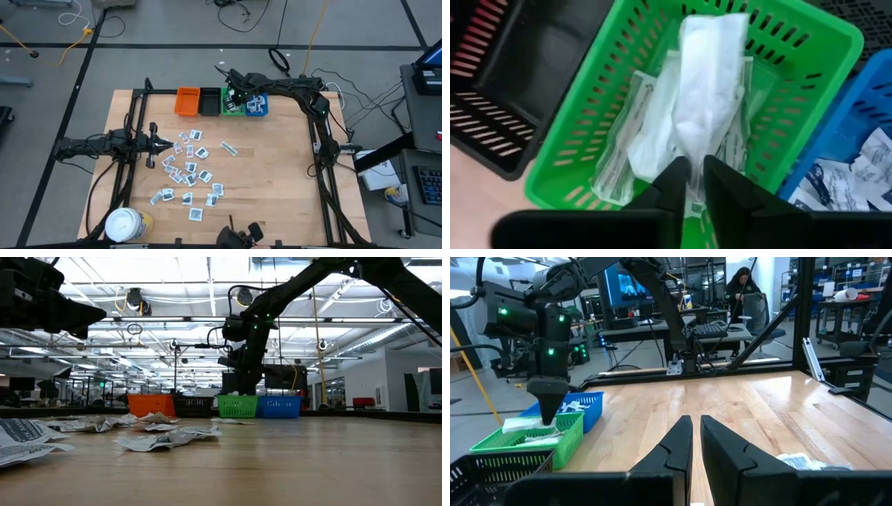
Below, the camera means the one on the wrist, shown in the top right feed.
Question: In gripper-forward terms, how far away is the green bin at (789, 103) from the tips in cm?
Answer: Approx. 2.8 cm.

Question: What lateral correction lines the TCP up with the strip wrapper at (707, 97) in cm?
Answer: Right 0.7 cm.

Question: Am I to the right of the green bin at (789, 103), meaning I should slide left? Yes or no?
Answer: No.

Question: Tell me the along-axis distance from the gripper's tips to the strip wrapper at (707, 97). In cm, please.
Answer: Approx. 1.2 cm.

